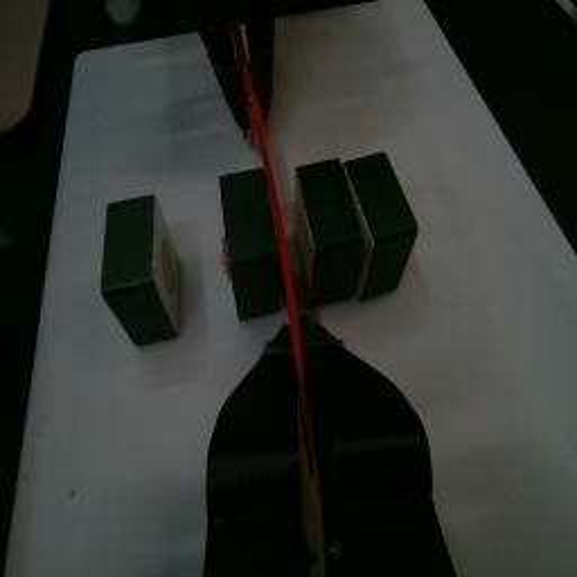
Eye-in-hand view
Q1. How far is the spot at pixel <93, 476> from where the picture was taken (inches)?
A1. Approximately 5.3 in.

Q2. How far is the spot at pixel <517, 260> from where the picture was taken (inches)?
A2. Approximately 6.7 in.

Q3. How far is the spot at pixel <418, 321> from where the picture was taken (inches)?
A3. Approximately 6.2 in.

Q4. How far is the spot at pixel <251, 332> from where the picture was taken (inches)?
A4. Approximately 6.2 in.

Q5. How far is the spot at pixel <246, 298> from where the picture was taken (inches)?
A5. Approximately 5.8 in.

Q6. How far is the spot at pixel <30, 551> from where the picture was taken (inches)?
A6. Approximately 4.9 in.

